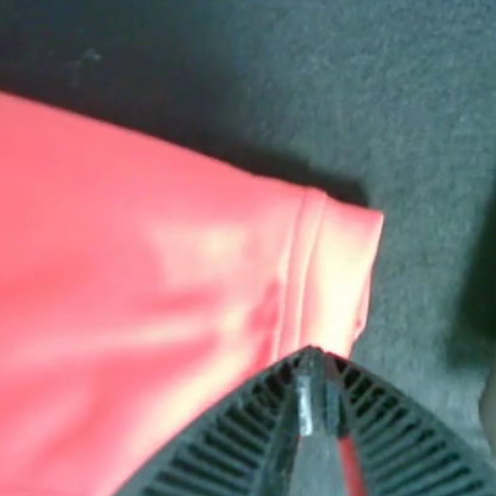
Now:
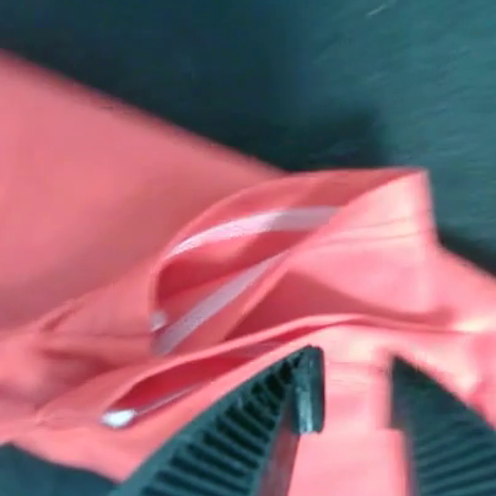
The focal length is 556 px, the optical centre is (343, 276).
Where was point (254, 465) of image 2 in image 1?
on the gripper
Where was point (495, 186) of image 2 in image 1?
[263, 77]
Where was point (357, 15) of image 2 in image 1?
out of view
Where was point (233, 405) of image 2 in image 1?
on the gripper
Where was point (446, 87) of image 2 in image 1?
out of view
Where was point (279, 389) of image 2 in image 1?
on the gripper
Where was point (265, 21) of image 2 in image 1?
out of view
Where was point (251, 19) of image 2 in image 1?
out of view
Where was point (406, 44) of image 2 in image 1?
out of view
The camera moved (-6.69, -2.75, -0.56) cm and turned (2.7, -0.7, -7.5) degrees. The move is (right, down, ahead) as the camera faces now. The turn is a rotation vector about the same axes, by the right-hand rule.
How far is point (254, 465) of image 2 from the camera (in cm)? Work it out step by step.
In image 1: it moves with the camera, so can't triangulate
Estimated depth ≈ 9.3 cm
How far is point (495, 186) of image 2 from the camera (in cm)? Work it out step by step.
In image 1: (263, 77)
Lens distortion: small
Corrected for the turn = (263, 77) rotated by (-2.7, 0.7, 7.5) degrees = (296, 98)
Shift in x = 296 - 495 = -199 px
Pixels from centre = 296 - 343 = -47 px
Depth = (focal length * move right - pixels from centre * move ahead) / shift = (556 * (-6.69) - (-47) * (-0.56)) / (-199) = (-3719.64 - 26.32) / (-199) = -3745.96 / (-199) = 18.8 cm
